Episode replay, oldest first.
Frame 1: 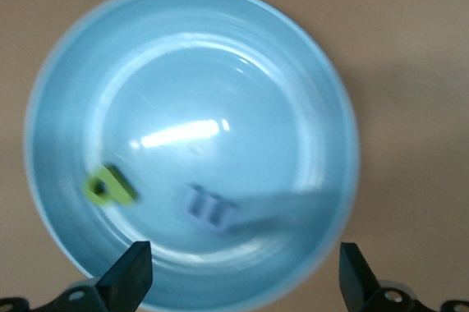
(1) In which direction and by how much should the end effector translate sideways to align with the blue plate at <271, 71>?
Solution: 0.6 inches to the right
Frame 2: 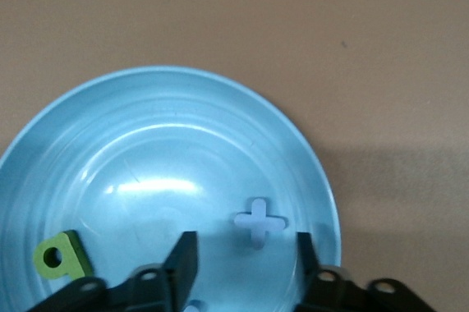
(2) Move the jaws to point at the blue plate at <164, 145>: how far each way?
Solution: 2.1 inches to the left and 2.2 inches up
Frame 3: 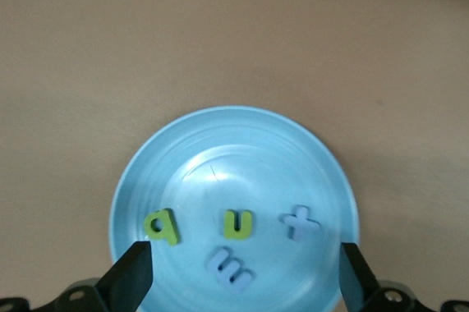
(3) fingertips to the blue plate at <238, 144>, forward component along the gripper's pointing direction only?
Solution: 4.6 inches
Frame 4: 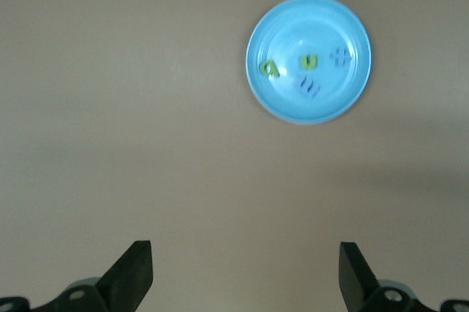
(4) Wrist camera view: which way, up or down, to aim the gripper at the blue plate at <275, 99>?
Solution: Up
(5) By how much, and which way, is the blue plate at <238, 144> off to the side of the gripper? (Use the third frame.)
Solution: 0.5 inches to the left
